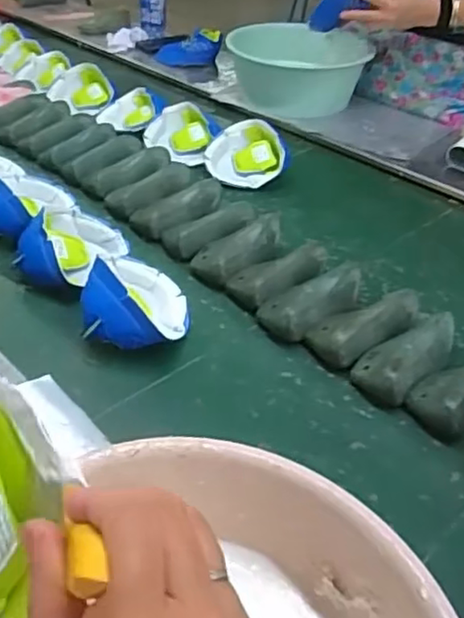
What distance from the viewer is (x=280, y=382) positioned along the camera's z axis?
2.502 feet

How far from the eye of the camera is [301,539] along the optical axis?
0.479 m

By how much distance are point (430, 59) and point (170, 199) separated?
757 mm

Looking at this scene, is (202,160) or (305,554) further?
(202,160)

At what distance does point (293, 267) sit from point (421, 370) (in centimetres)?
22.1

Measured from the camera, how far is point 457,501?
2.157 feet

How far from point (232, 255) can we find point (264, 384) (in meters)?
0.229

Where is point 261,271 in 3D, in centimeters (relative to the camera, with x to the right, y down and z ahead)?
(4.0, -5.2, 87.3)

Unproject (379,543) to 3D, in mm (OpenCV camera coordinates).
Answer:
(93, 148, 435)

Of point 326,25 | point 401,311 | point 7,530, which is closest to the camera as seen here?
point 7,530

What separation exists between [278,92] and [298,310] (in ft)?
2.319

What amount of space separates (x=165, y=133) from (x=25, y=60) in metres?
0.579

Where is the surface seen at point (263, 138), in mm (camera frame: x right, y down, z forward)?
(58, -314, 1165)

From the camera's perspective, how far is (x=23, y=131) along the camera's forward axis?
1197 millimetres

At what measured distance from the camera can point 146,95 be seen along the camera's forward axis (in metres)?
1.302

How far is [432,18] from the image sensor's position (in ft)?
4.079

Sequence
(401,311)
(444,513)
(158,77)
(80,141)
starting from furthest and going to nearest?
(158,77) → (80,141) → (401,311) → (444,513)

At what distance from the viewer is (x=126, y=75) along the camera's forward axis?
1652 mm

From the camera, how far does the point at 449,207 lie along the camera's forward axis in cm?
113.1

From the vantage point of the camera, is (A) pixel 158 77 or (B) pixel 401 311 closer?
(B) pixel 401 311

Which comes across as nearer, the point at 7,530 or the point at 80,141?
the point at 7,530

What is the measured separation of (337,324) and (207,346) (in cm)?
16.7

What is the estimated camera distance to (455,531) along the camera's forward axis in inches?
24.83
